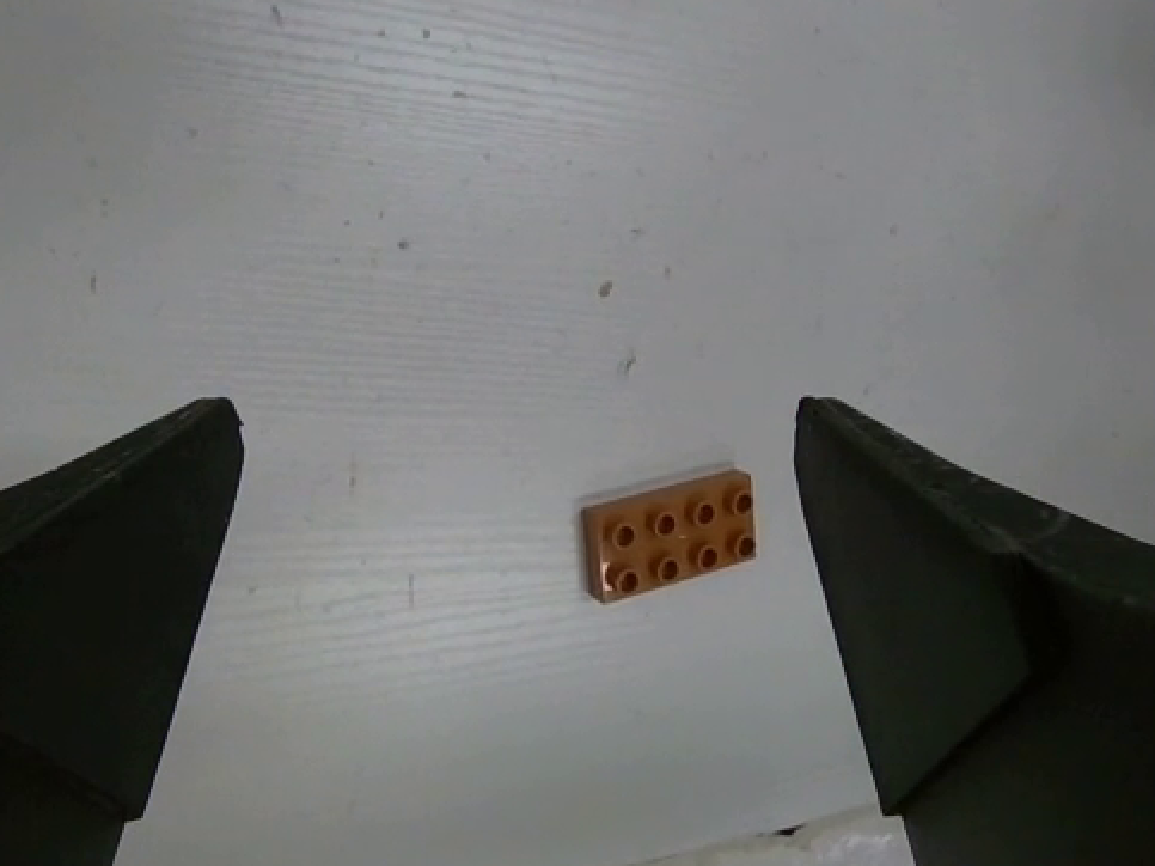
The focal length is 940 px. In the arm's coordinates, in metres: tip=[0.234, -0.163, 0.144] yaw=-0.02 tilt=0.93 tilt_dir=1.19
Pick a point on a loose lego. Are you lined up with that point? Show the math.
Loose lego: pixel (673, 534)
Spot straight below the gripper: (325, 356)
Gap right in the image: about 0.114 m
Gap up in the image: about -0.065 m
Image right, in the arm's axes = (cos(yaw), sin(yaw)) = (cos(-0.02), sin(-0.02)) = (1.000, -0.020)
Image up, in the arm's axes = (-sin(yaw), cos(yaw)) = (0.020, 1.000)
Move = gap right * image right + gap up * image up = 0.114 * (1.000, -0.020) + (-0.065) * (0.020, 1.000) = (0.113, -0.067) m
Target = tip + move = (0.234, -0.163) + (0.113, -0.067) = (0.347, -0.230) m
Distance to move = sqrt(0.113^2 + (-0.067)^2) = 0.131 m
Lined up (within 0.02 m)? 0.131 >= 0.02, so no
